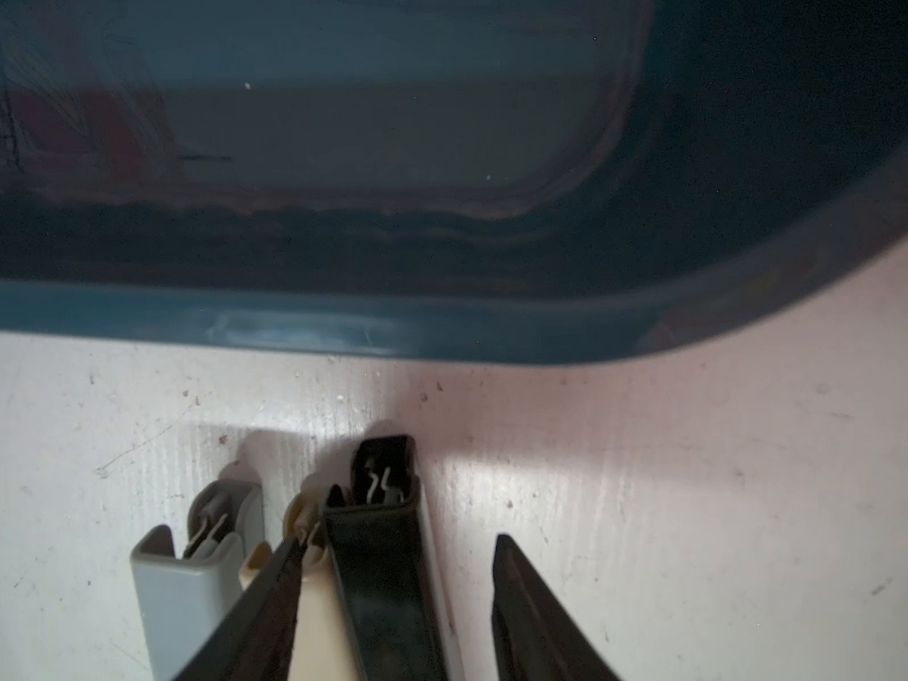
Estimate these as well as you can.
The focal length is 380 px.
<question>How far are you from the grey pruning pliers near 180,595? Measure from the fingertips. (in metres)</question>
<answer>0.070</answer>
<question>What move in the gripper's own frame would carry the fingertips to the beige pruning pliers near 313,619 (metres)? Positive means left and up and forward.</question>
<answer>0.026, -0.028, 0.002</answer>
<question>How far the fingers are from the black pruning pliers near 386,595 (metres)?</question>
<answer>0.018</answer>
